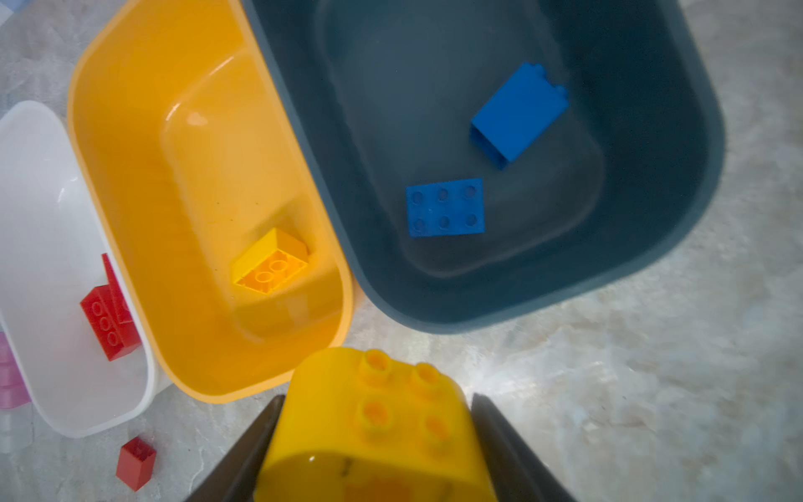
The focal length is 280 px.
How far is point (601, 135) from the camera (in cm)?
16.5
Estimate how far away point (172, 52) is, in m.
0.210
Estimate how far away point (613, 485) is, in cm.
18.9
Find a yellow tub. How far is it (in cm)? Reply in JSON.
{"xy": [130, 195], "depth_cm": 22.0}
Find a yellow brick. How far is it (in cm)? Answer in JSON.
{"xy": [369, 438], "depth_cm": 6.5}
